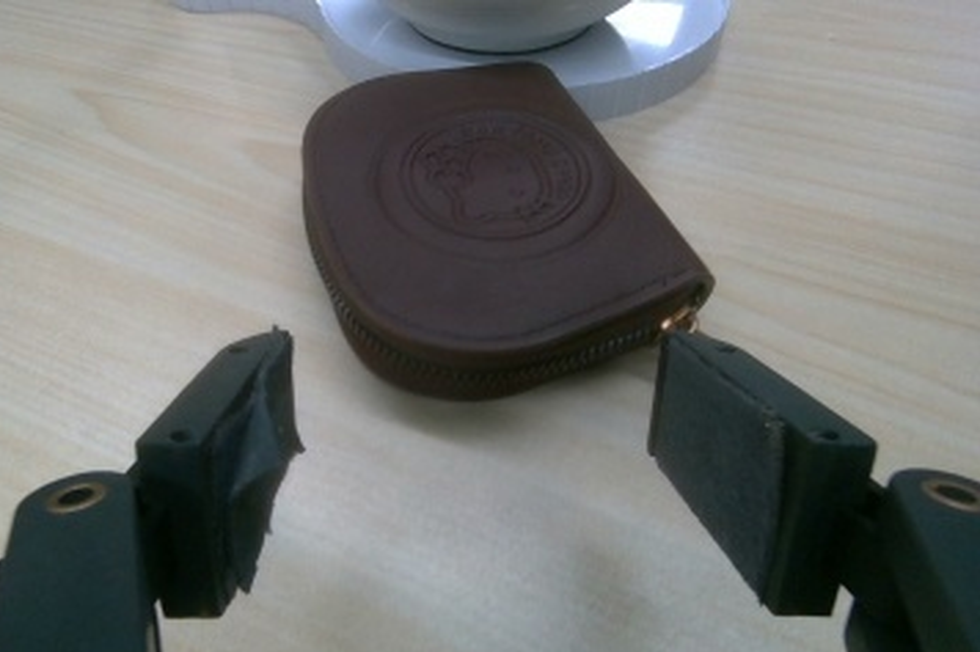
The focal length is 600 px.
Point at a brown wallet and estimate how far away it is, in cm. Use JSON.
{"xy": [507, 262], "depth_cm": 13.7}
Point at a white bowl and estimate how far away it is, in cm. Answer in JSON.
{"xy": [496, 28], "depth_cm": 19.7}
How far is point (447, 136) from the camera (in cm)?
16.6
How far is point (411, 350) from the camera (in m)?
0.13
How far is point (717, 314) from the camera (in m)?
0.16
